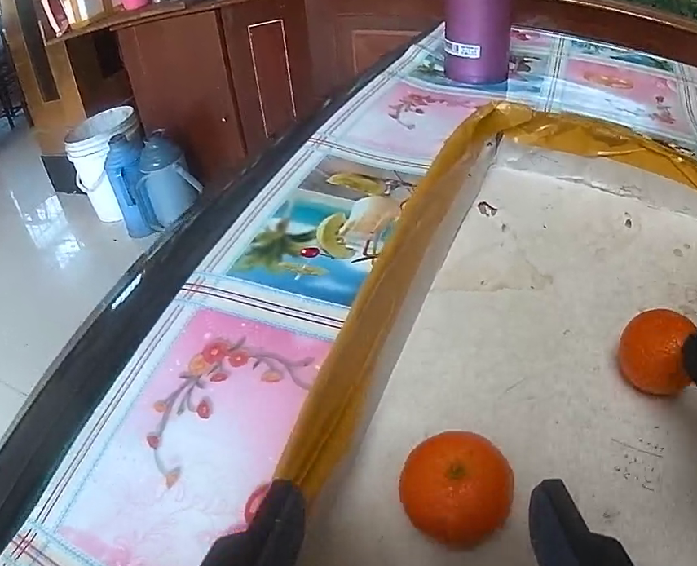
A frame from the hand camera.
In camera coordinates, the spot at (227,449) has a depth of 17.9 centimeters.
From the lens, the spot at (138,417) is about 19.5 centimeters away.
The camera sees the spot at (184,400) at a depth of 19.9 centimeters.
Measured from the camera, the closer of the spot at (582,253) and the spot at (308,449) is the spot at (308,449).
The spot at (328,541) and the spot at (15,240) differ in depth, and the closer of them is the spot at (328,541).
